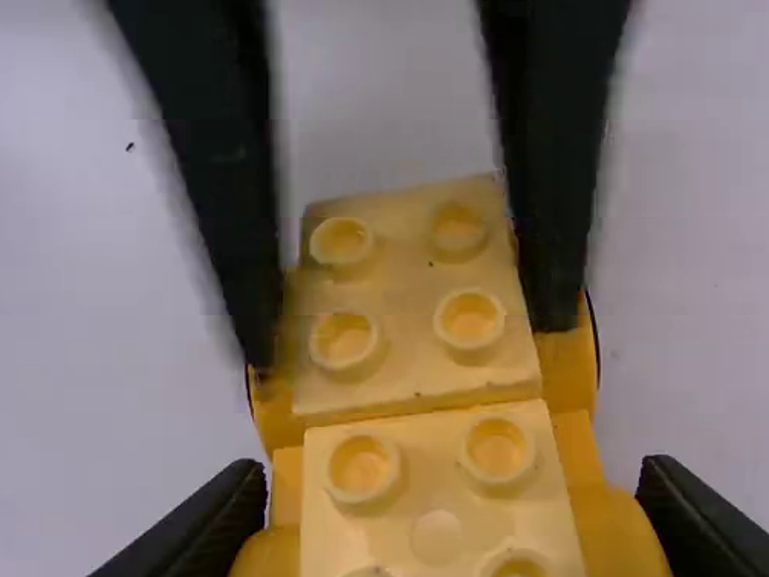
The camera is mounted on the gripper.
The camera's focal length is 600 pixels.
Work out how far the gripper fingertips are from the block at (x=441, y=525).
Roughly 2.8 cm
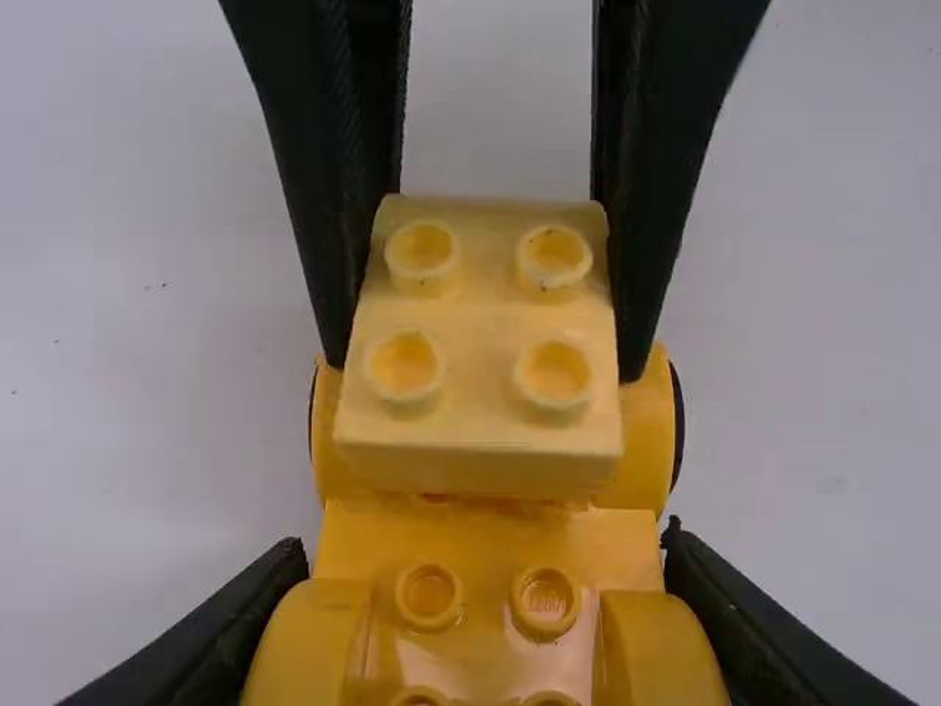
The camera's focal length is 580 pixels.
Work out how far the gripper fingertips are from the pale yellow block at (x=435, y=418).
Roughly 4.0 cm
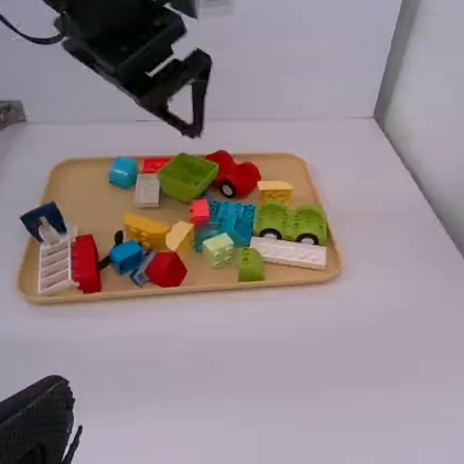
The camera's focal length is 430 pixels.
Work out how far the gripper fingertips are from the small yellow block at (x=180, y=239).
Roughly 43.5 cm
